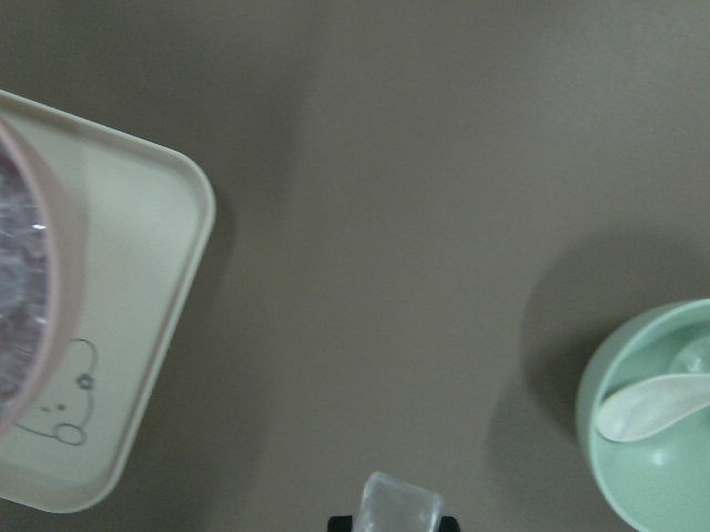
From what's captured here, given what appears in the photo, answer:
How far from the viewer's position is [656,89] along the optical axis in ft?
1.015

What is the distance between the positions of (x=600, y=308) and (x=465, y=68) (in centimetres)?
16.7

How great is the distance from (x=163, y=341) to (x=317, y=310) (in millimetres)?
92

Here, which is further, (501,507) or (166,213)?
(501,507)

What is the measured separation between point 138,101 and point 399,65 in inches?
5.92

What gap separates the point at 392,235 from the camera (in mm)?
307

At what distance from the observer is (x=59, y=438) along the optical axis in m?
0.303

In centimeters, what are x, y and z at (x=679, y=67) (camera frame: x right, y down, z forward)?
(19.5, -12.2, 30.9)

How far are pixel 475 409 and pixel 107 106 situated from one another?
0.917 ft

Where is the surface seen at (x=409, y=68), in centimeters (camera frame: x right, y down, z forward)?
(3.2, -11.7, 30.0)

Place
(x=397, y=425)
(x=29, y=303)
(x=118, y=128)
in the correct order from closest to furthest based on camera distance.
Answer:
(x=29, y=303)
(x=118, y=128)
(x=397, y=425)

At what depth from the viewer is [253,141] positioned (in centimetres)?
29.6

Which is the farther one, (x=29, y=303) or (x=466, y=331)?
(x=466, y=331)

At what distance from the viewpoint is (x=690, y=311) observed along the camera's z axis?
27.2cm

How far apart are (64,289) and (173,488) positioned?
5.88 inches

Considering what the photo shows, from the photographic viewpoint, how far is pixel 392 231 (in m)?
0.307

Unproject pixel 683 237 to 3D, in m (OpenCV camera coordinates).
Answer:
(0.202, -0.019, 0.317)

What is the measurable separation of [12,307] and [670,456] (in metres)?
0.371

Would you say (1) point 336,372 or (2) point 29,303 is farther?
(1) point 336,372

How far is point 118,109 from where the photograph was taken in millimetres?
291

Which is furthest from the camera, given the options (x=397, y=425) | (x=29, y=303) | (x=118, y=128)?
(x=397, y=425)

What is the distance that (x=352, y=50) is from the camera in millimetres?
297

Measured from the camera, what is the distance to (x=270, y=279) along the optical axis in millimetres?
303
